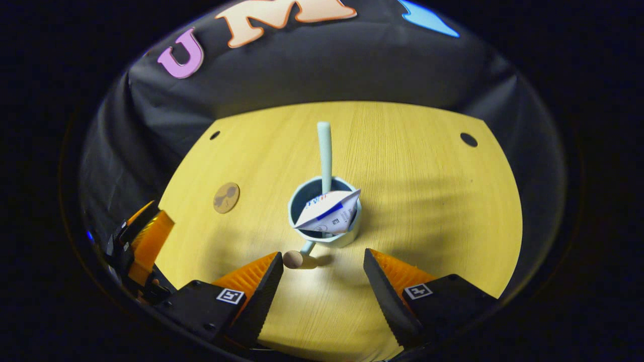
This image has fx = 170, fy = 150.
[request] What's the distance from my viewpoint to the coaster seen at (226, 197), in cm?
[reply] 30 cm.
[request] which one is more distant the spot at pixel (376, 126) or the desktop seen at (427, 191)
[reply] The spot at pixel (376, 126).
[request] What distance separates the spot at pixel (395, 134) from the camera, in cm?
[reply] 33 cm.
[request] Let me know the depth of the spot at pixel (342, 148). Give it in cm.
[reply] 33 cm.
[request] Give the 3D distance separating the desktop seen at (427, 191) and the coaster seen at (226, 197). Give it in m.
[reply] 0.40 m.
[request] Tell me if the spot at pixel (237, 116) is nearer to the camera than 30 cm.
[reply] No.
